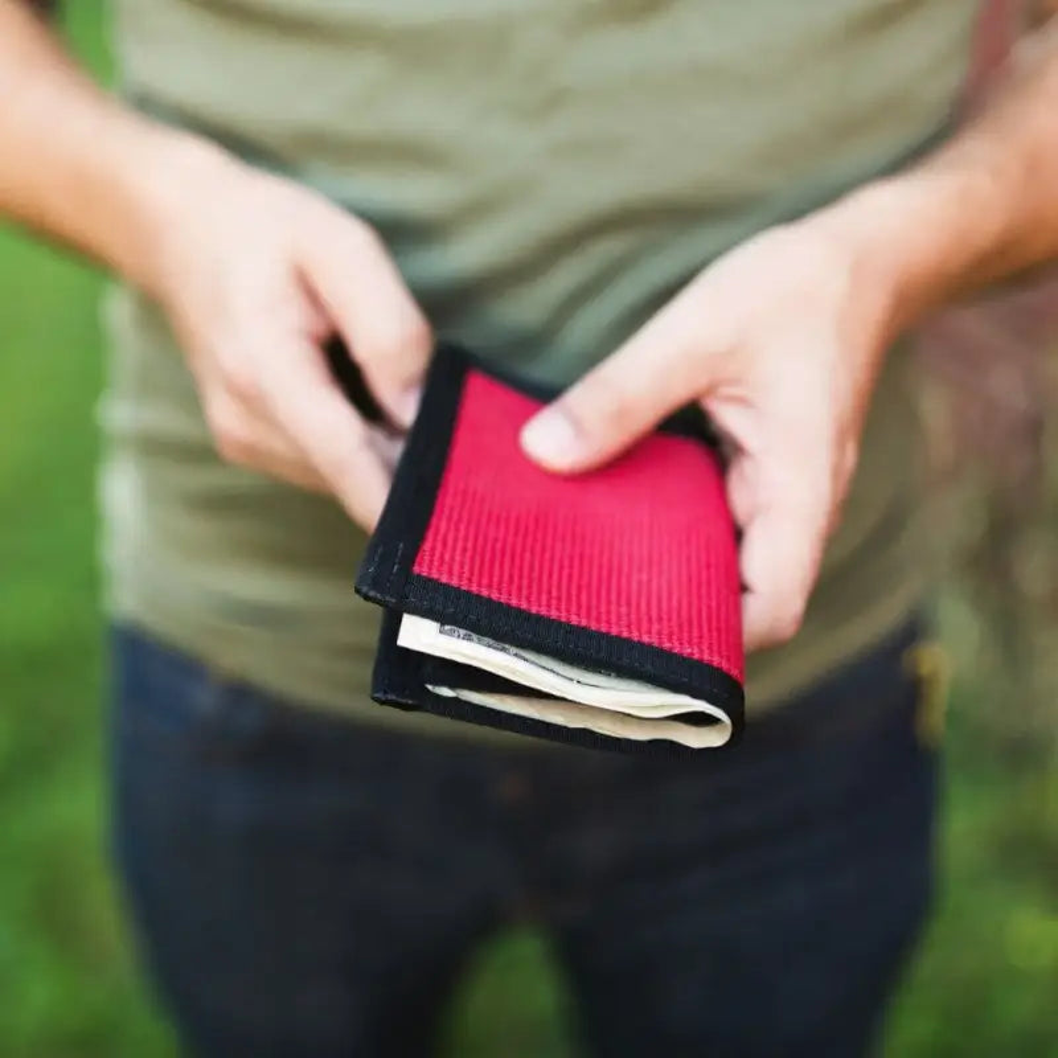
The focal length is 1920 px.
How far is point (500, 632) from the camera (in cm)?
43.8
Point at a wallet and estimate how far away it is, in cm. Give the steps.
Location: (554, 579)
Opposite edges: (396, 472), (741, 702)
Span in the image = sqrt((741 - 396)^2 + (702 - 472)^2) = 415 px
Physical span ≈ 9.8 cm
Distance = focal length * physical span / span in the image = 1920 * 9.8 / 415 = 45.3 cm
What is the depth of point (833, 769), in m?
0.636
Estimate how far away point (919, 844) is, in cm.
67.7
